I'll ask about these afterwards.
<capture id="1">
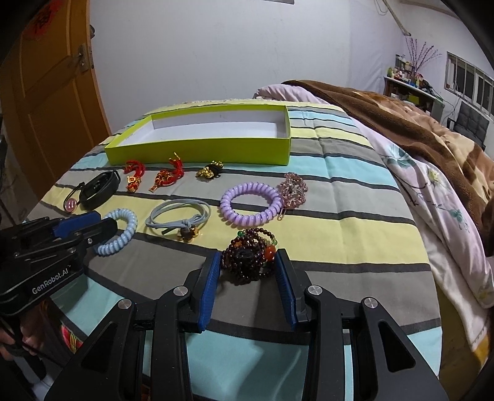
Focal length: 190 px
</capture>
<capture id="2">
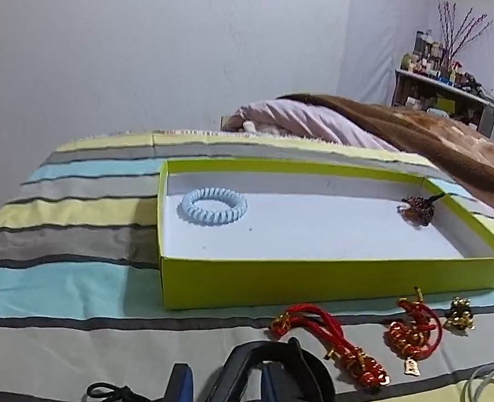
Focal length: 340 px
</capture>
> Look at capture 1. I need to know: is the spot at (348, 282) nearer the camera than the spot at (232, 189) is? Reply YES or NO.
YES.
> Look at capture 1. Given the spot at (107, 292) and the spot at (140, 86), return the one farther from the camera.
spot at (140, 86)
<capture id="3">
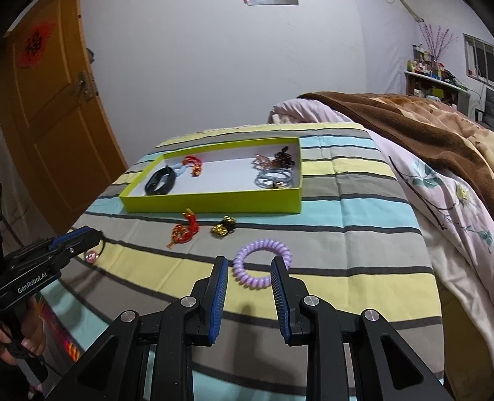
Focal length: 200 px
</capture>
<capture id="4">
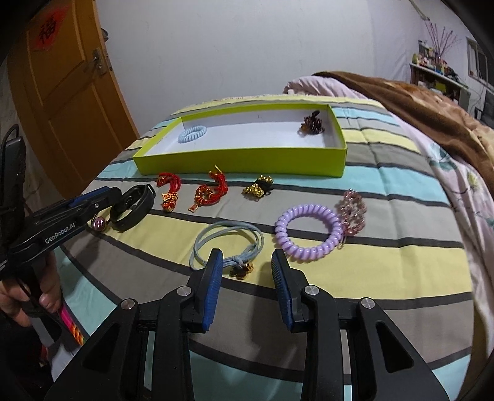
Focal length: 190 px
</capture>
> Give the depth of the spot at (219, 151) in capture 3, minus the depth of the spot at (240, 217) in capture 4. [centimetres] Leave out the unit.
19.6
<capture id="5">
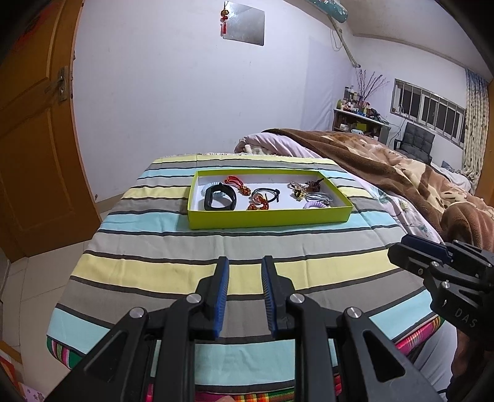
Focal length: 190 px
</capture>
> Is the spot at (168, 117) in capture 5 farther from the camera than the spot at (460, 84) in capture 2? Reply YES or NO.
NO.
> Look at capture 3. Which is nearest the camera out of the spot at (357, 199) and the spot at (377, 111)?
spot at (357, 199)
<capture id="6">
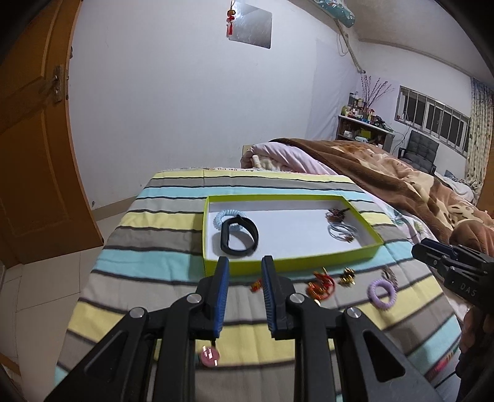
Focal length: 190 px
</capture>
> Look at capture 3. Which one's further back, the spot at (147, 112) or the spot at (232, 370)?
spot at (147, 112)
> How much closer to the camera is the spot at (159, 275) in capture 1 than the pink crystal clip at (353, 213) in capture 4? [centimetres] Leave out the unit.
2.4
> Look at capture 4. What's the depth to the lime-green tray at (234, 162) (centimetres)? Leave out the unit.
19.8
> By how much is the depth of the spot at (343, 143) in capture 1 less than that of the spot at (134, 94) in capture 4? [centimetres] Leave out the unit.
78.8
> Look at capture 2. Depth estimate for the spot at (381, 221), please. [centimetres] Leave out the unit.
30.0
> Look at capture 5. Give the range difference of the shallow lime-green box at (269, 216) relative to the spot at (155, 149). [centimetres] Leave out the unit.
-93.0
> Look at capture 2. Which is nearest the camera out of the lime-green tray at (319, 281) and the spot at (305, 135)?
lime-green tray at (319, 281)
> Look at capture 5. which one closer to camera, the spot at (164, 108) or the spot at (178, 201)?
spot at (178, 201)
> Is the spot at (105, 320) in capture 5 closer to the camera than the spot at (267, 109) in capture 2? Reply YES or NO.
YES.
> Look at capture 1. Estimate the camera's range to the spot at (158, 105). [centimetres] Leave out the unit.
113.4
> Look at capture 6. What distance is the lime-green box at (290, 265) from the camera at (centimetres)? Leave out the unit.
22.8
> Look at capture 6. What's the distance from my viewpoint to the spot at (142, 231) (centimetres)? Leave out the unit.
27.9
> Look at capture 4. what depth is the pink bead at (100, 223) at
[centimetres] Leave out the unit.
18.8
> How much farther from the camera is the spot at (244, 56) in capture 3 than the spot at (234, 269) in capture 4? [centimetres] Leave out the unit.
98.4
